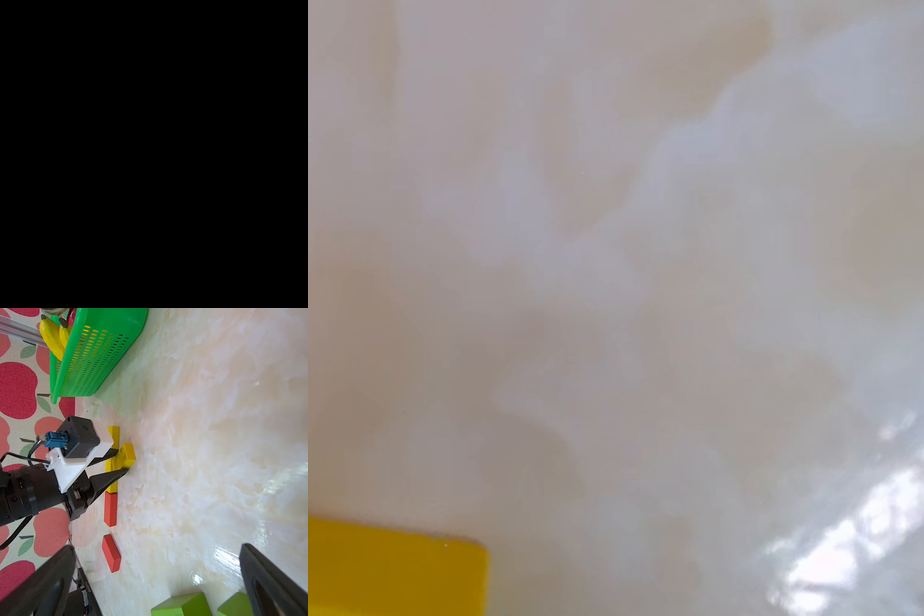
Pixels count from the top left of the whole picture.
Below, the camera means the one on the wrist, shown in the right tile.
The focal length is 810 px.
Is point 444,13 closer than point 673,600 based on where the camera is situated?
Yes

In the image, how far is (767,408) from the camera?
86mm

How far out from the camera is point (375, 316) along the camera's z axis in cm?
8.0

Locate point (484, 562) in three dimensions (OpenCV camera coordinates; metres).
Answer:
(-0.014, 0.025, 0.085)

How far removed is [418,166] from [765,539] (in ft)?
0.163

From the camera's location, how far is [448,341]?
0.082m

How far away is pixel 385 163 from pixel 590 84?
0.064 feet

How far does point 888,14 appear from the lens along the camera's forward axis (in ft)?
0.250

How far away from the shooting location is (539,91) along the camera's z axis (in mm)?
75

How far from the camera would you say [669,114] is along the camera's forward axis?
7.7cm

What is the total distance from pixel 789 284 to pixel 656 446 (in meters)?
0.019

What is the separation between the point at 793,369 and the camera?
8.5 centimetres

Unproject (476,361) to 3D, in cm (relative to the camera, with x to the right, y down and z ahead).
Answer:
(-1.4, 0.5, 8.2)

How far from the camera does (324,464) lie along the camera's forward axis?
85mm
